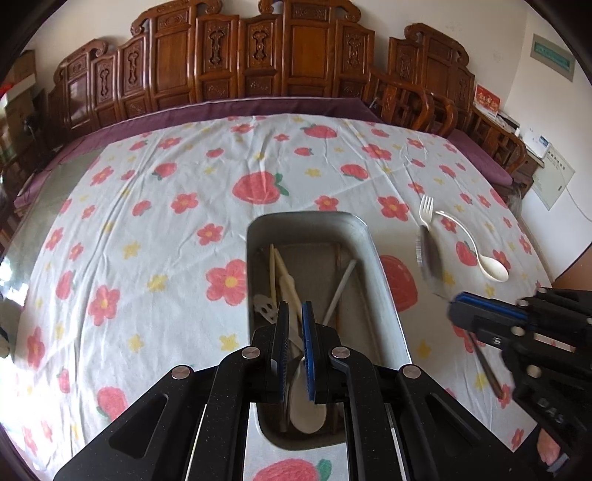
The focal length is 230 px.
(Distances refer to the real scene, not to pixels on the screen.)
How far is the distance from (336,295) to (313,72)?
1158 mm

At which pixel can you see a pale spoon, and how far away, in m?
(306, 411), 0.153 m

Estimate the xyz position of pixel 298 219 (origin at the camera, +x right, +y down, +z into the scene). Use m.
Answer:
(0.003, -0.033, 0.234)

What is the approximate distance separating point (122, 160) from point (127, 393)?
484mm

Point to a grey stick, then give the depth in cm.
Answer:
(339, 291), 23.6 cm

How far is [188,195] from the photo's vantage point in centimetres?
31.3

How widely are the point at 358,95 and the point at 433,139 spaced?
2.173 ft

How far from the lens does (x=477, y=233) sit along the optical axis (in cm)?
32.1

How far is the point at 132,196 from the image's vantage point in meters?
0.309

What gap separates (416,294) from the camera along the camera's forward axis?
24.3 centimetres

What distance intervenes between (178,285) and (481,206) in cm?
58.4

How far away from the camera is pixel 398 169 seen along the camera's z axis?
0.402 meters

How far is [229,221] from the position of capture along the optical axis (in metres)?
0.287

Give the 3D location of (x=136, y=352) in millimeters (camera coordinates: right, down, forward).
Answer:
(-165, 105, 177)

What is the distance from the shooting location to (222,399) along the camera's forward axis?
0.181 ft

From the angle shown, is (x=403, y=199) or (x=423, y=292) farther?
(x=403, y=199)

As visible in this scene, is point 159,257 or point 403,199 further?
point 403,199

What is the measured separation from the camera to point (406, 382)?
0.060m

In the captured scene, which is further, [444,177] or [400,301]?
[444,177]
